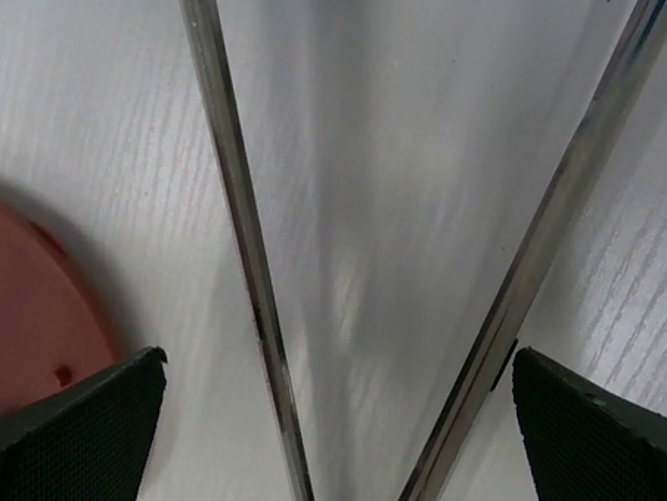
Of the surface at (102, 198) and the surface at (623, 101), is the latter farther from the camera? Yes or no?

No

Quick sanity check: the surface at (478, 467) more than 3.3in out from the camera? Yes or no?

Yes

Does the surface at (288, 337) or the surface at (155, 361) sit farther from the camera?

The surface at (288, 337)

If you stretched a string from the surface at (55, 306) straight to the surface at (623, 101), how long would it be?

6.7in

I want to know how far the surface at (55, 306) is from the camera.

7.1in

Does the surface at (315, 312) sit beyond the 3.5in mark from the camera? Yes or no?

Yes

